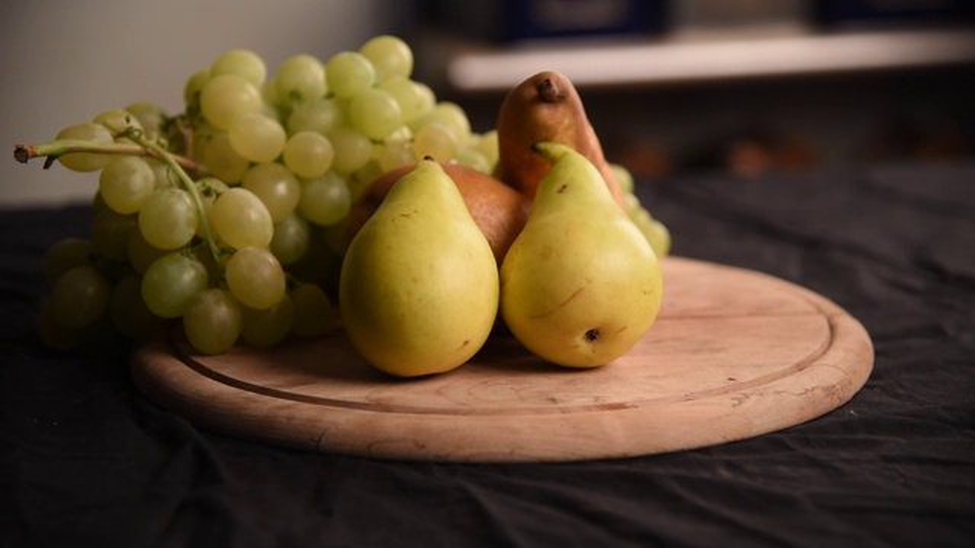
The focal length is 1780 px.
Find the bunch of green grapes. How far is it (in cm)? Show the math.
Pixel: (241, 195)
Endpoints: (40, 323), (428, 90)
Apparent span = sqrt((428 - 40)^2 + (323 - 90)^2) = 453 px
Physical span: about 19.1 cm
Depth = focal length * physical span / apparent span = 1780 * 19.1 / 453 = 75.1 cm
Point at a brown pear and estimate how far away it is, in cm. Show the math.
Pixel: (476, 195)
Endpoints: (360, 195), (527, 210)
Apparent span = sqrt((527 - 360)^2 + (210 - 195)^2) = 168 px
Physical span: about 6.8 cm
Depth = focal length * physical span / apparent span = 1780 * 6.8 / 168 = 72.0 cm
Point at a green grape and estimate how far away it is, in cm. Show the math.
Pixel: (172, 283)
Endpoints: (148, 308), (195, 259)
Apparent span = sqrt((195 - 148)^2 + (308 - 259)^2) = 68 px
Physical span: about 2.7 cm
Depth = focal length * physical span / apparent span = 1780 * 2.7 / 68 = 70.7 cm
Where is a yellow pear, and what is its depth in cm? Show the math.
Pixel: (579, 270)
Endpoints: (567, 146), (588, 366)
Apparent span = sqrt((588 - 567)^2 + (366 - 146)^2) = 221 px
Physical span: about 8.4 cm
Depth = focal length * physical span / apparent span = 1780 * 8.4 / 221 = 67.7 cm
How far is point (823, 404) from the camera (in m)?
0.665
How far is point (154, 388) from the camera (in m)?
0.688
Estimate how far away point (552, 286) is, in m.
0.667
